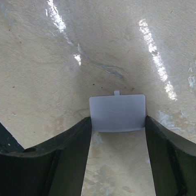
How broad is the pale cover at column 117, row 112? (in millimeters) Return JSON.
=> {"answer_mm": 49}
